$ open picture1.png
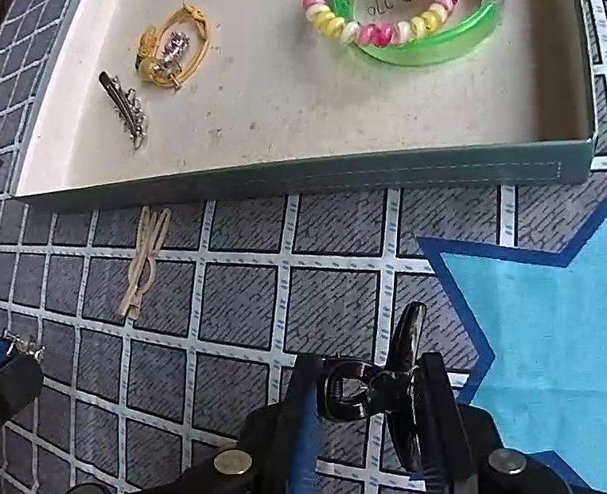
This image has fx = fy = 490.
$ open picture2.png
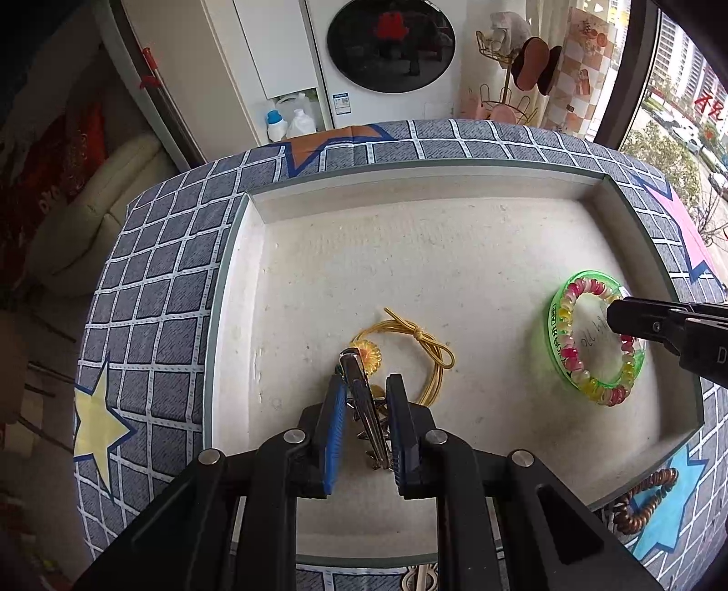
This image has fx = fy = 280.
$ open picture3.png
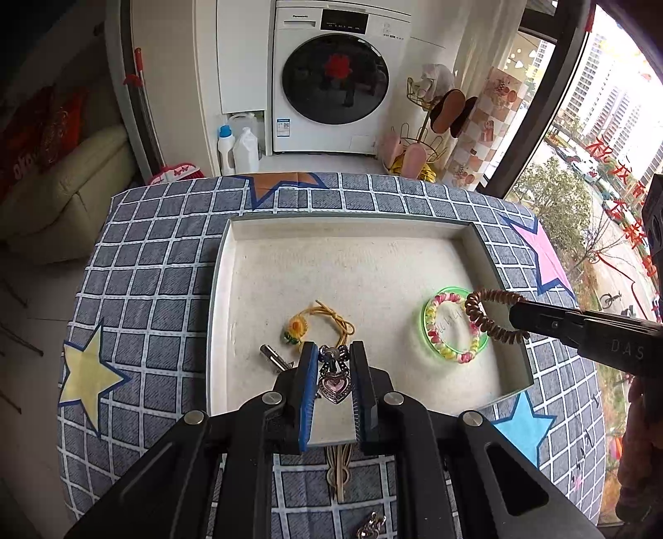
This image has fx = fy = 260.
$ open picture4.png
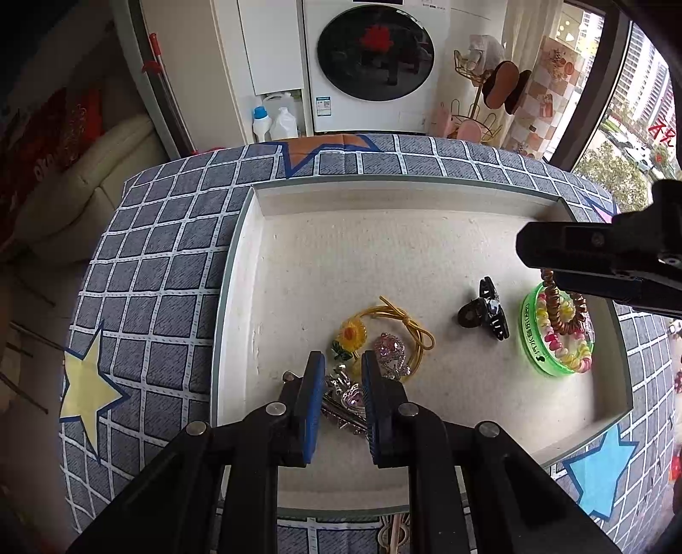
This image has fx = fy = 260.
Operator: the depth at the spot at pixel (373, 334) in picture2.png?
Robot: 14.9 cm.
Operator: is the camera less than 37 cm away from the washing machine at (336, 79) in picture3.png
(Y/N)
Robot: N.
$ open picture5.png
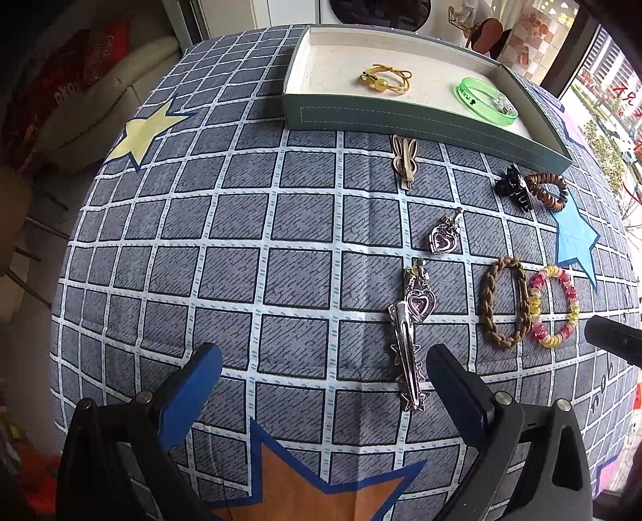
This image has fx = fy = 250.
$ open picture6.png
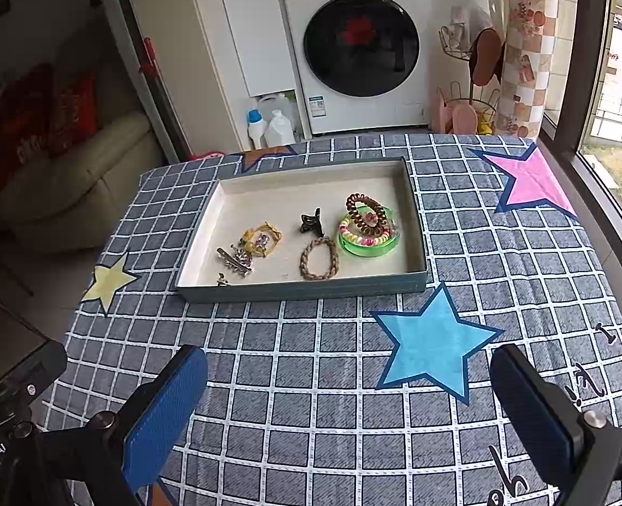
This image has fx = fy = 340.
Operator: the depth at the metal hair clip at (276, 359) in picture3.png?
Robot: 20.0 cm.
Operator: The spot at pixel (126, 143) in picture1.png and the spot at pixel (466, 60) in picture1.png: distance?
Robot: 18.5 cm.
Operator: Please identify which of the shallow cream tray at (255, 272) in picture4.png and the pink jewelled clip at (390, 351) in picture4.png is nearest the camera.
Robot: The pink jewelled clip.
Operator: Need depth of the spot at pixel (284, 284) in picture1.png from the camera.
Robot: 19.7 cm.
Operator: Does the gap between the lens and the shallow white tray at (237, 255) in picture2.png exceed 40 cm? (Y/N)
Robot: N.
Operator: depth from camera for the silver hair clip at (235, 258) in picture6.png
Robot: 43.0 cm.
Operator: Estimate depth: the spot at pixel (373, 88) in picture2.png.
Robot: 90.5 cm.
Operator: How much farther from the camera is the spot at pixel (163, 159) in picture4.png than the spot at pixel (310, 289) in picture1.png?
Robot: 70.1 cm.
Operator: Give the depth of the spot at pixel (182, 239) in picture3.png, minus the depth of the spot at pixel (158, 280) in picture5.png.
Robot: 12.3 cm.
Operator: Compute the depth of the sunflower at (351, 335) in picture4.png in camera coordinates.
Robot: 15.0 cm.
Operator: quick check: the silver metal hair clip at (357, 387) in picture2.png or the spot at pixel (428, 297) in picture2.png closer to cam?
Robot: The silver metal hair clip at (357, 387) in picture2.png.
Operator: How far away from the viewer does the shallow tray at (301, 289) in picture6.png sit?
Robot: 36.1 cm.
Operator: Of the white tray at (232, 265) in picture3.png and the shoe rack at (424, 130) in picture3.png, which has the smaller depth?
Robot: The white tray.
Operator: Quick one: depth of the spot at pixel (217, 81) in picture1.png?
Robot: 23.5 cm.
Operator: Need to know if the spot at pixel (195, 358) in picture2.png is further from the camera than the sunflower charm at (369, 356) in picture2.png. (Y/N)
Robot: Y.
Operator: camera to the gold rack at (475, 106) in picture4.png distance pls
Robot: 91.5 cm.
